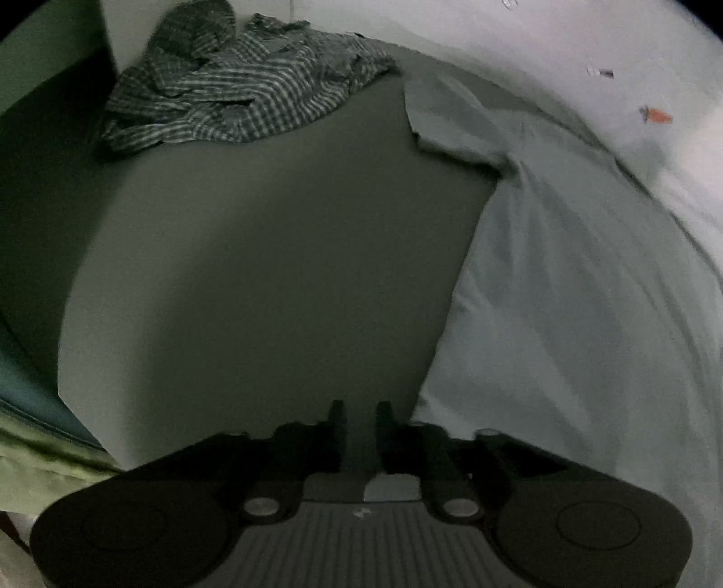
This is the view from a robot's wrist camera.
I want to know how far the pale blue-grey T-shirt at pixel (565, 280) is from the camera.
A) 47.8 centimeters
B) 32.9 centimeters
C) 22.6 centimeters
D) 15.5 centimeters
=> C)
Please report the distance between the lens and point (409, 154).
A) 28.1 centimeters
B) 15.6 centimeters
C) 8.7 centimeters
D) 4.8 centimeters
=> A)
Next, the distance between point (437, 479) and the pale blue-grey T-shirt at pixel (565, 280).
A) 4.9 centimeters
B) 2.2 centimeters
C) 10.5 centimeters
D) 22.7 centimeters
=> D)
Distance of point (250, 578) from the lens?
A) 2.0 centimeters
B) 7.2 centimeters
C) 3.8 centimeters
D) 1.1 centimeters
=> C)
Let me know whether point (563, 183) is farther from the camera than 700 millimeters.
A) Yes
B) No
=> B)
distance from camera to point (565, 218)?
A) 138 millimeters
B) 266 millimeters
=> B)
